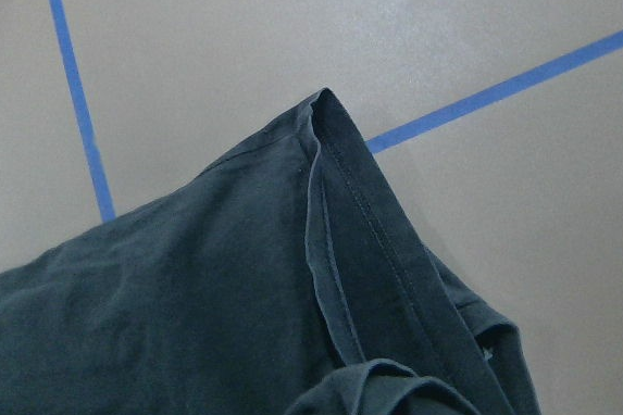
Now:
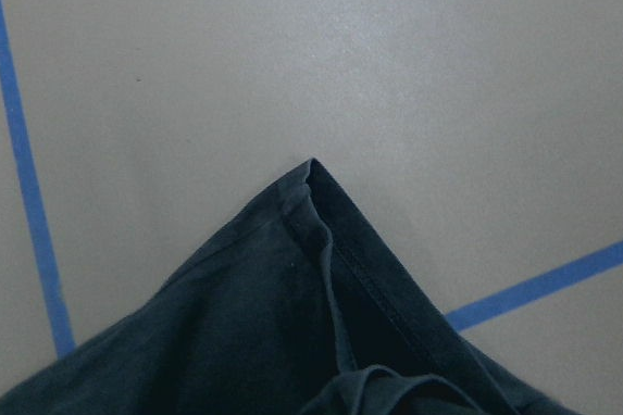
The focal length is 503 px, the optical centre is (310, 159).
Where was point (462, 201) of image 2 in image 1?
[394, 65]
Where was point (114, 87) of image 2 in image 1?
[132, 3]
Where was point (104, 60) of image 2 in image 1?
out of view
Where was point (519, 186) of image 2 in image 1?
[440, 50]
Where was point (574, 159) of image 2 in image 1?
[486, 26]
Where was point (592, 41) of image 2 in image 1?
out of view
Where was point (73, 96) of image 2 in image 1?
[102, 12]
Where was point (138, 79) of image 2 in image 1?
out of view
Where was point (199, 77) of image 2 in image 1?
out of view
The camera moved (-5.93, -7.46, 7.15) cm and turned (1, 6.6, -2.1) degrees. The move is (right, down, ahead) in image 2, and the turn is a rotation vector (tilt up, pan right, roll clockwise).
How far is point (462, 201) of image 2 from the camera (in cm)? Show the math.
Match in image 1: (394, 65)
Lens distortion: small
Without the rotation = (394, 65) rotated by (-1, -6.6, 2.1) degrees = (338, 77)
Disparity in x = 338 - 462 = -124 px
Pixels from centre = 338 - 310 = 28 px
Depth = (focal length * move right - pixels from centre * move ahead) / disparity = (503 * (-5.93) - 28 * 7.15) / (-124) = (-2982.79 - 200.2) / (-124) = -3182.99 / (-124) = 25.7 cm
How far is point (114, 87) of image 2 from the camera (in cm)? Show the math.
Match in image 1: (132, 3)
Lens distortion: small
Without the rotation = (132, 3) rotated by (-1, -6.6, 2.1) degrees = (71, -3)
Disparity in y = -3 - 87 = -90 px
Pixels from centre = -3 - 159 = -162 px
Depth = (focal length * move down - pixels from centre * move ahead) / disparity = (503 * (-7.46) - (-162) * 7.15) / (-90) = (-3752.38 - (-1158.3)) / (-90) = -2594.08 / (-90) = 28.8 cm
